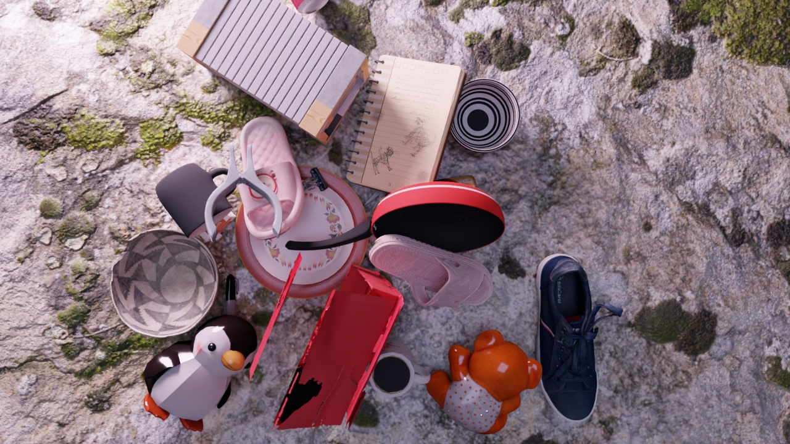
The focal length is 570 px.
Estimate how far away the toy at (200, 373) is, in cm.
94.4
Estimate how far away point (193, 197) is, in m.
0.87
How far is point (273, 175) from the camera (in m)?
0.91
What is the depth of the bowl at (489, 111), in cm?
95.4
